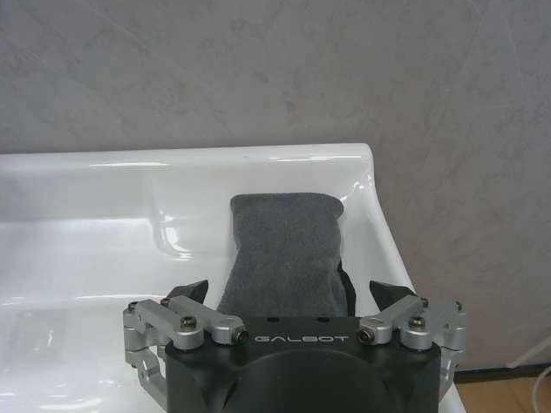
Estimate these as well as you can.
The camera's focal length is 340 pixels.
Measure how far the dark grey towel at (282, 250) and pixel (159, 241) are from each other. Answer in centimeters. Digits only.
14.1

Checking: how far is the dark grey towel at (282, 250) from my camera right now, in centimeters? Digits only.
26.8

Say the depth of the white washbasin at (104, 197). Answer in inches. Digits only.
13.3

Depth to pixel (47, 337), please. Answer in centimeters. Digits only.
28.9

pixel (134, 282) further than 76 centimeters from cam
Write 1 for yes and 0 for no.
0

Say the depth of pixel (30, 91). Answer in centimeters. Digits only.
28.5

